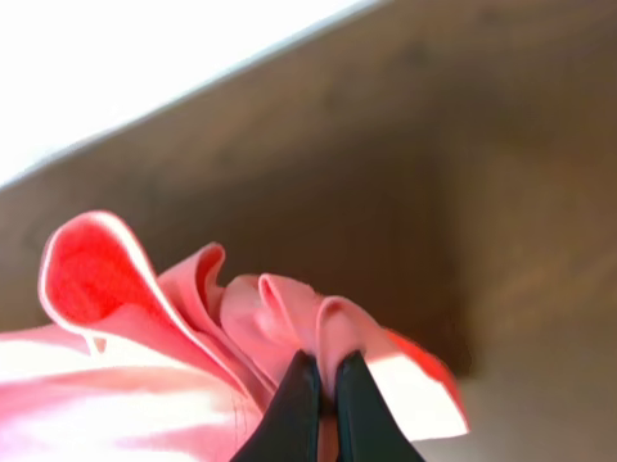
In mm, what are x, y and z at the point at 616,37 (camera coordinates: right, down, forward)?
(255, -160, 329)

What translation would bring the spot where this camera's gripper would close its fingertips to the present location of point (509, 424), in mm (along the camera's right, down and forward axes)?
(147, 111, 209)

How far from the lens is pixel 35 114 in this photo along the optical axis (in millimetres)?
502

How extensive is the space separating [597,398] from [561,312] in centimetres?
6.3

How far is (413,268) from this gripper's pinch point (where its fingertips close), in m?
0.277

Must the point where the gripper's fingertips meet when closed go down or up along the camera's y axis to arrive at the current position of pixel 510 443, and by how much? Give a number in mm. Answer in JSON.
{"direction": "down", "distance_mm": 124}

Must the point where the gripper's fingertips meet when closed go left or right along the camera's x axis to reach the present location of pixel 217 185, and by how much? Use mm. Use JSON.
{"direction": "left", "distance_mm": 103}

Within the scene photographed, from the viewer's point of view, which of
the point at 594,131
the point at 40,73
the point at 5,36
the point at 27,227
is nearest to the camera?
the point at 594,131

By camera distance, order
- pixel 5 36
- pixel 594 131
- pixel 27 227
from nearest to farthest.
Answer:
pixel 594 131
pixel 5 36
pixel 27 227

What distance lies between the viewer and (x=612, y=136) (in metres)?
0.315

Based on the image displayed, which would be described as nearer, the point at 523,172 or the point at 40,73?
the point at 523,172

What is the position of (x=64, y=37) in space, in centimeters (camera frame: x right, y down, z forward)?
(-23.5, -18.7, 41.2)

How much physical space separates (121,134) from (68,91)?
7.9 centimetres

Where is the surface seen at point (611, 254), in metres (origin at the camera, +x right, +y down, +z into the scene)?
(0.227, 0.018, 0.300)

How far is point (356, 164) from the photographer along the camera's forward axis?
0.400 meters

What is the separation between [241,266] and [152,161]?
188 mm

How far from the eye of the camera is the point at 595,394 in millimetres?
286

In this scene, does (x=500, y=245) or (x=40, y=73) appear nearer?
(x=500, y=245)

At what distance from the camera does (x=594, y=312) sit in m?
0.296

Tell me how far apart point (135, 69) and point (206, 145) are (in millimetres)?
110

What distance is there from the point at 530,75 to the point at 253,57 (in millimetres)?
292

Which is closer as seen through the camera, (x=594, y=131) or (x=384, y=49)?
(x=594, y=131)

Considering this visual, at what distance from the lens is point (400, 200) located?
1.231 ft

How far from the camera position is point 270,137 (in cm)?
44.8

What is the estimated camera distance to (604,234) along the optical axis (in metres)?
0.304

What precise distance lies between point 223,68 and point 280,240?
0.222 m

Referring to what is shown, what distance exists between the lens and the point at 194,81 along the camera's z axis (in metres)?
0.498
